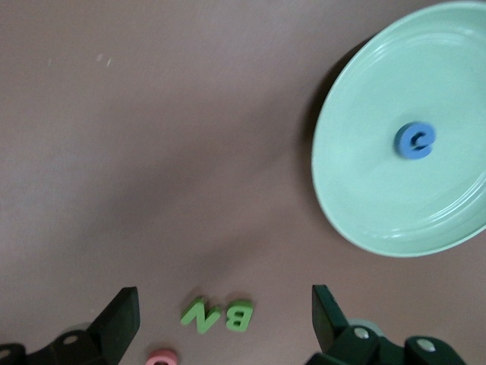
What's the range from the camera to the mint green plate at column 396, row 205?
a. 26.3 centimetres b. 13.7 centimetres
a
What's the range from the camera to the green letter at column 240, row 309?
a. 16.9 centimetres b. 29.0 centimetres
b
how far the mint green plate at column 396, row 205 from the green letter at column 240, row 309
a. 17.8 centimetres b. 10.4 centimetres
a
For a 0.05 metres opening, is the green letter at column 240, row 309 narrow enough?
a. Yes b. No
a
